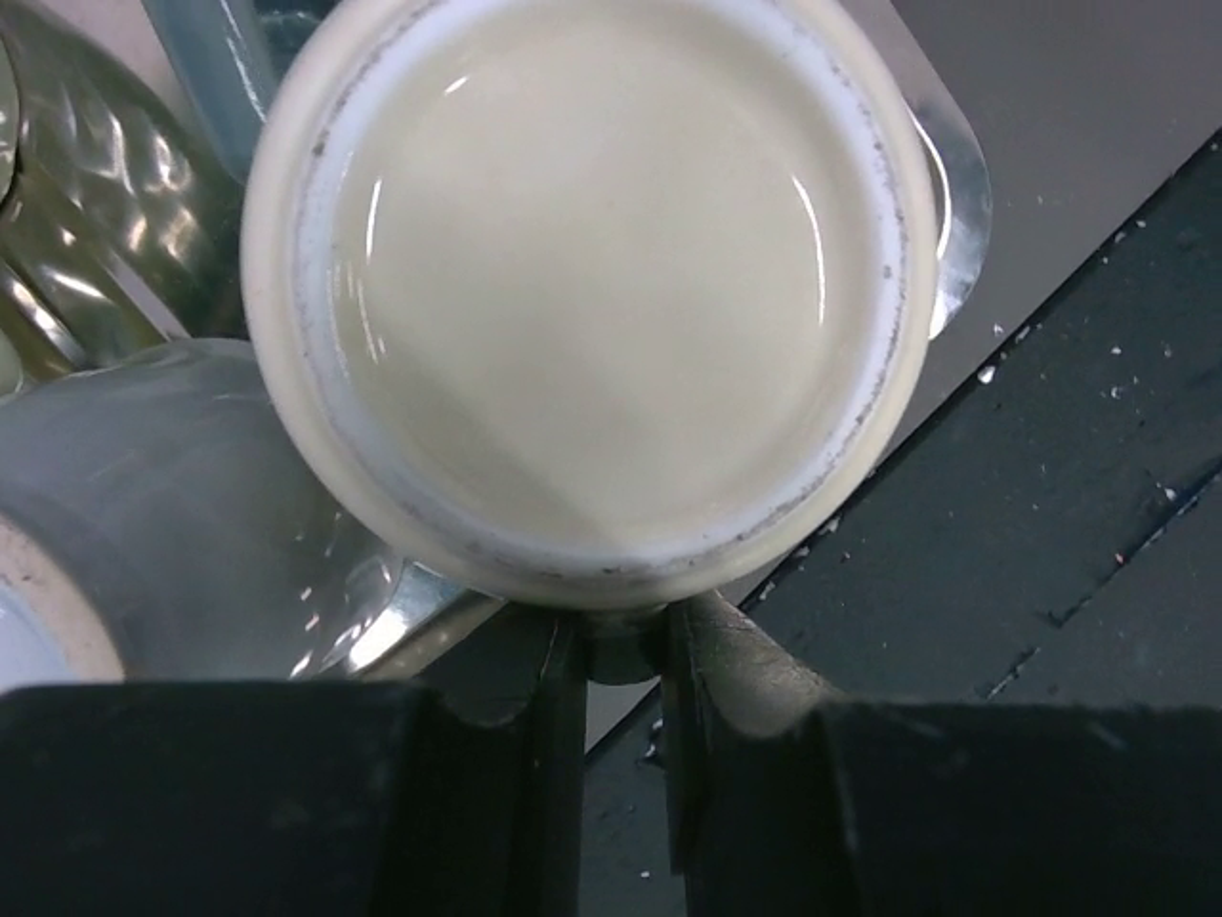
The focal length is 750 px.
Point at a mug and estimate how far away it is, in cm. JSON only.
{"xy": [592, 258], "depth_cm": 8.4}
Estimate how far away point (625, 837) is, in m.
0.196
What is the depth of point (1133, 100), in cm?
17.8
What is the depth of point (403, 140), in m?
0.081
